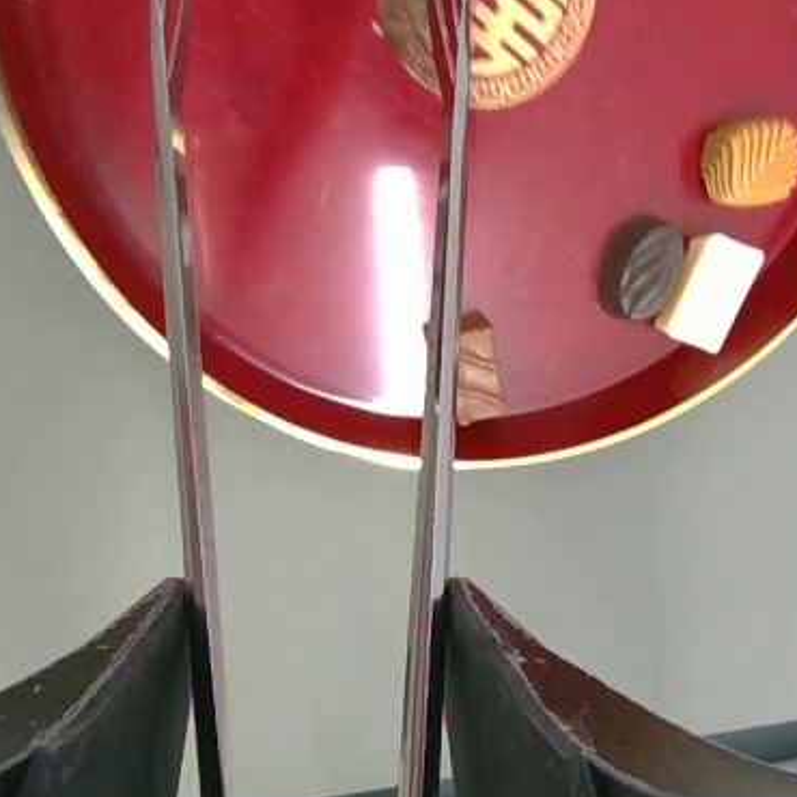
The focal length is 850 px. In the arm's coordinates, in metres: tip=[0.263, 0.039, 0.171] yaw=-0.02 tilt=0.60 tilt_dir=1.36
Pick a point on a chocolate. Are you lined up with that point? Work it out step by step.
Chocolate: at (642, 263)
Where the gripper would land, going straight down: (267, 430)
Gap right in the picture ≈ 0.127 m
Gap up in the picture ≈ 0.055 m
Picture right, in the arm's axes = (cos(yaw), sin(yaw)) = (cos(-0.02), sin(-0.02)) = (1.000, -0.020)
Picture up, in the arm's axes = (-sin(yaw), cos(yaw)) = (0.020, 1.000)
Move = gap right · picture right + gap up · picture up = 0.127 · (1.000, -0.020) + 0.055 · (0.020, 1.000) = (0.128, 0.052) m
Goal = tip + move = (0.263, 0.039) + (0.128, 0.052) = (0.391, 0.091) m
Distance to move = √(0.128² + 0.052²) = 0.138 m
Lined up (within 0.02 m)? 0.138 ≥ 0.02, so no
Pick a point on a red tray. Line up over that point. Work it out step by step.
Red tray: at (311, 128)
Where the gripper would land, going straight down: (267, 430)
Gap right in the picture ≈ 0.016 m
Gap up in the picture ≈ 0.094 m
Picture right, in the arm's axes = (cos(yaw), sin(yaw)) = (cos(-0.02), sin(-0.02)) = (1.000, -0.020)
Picture up, in the arm's axes = (-sin(yaw), cos(yaw)) = (0.020, 1.000)
Move = gap right · picture right + gap up · picture up = 0.016 · (1.000, -0.020) + 0.094 · (0.020, 1.000) = (0.018, 0.094) m
Goal = tip + move = (0.263, 0.039) + (0.018, 0.094) = (0.281, 0.133) m
Distance to move = √(0.018² + 0.094²) = 0.096 m
Lined up to begin with (within 0.02 m)? 0.096 ≥ 0.02, so no
